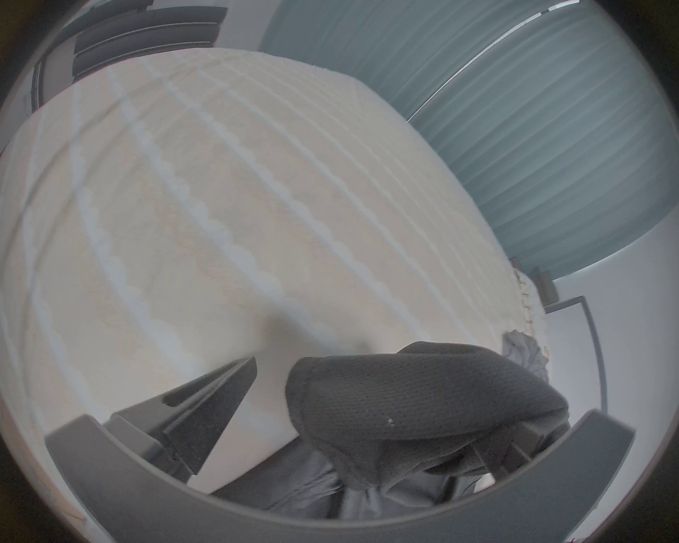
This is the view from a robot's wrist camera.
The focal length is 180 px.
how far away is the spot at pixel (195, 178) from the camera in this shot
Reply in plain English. Along the camera's viewing axis, the spot at pixel (195, 178) is 12.3 centimetres out.
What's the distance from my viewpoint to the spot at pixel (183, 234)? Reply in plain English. The photo places the spot at pixel (183, 234) at a depth of 10.8 centimetres.
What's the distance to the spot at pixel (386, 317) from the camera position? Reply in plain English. The estimated depth of the spot at pixel (386, 317) from the camera is 18.0 centimetres.
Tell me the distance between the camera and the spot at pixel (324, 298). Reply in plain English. From the viewpoint of this photo, the spot at pixel (324, 298) is 15.2 centimetres away.
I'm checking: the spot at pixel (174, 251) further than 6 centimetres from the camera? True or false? true
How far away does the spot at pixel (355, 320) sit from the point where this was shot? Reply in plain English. The spot at pixel (355, 320) is at a depth of 16.0 centimetres.
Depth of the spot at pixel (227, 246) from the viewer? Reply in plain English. From the viewpoint of this photo, the spot at pixel (227, 246) is 12.4 centimetres away.
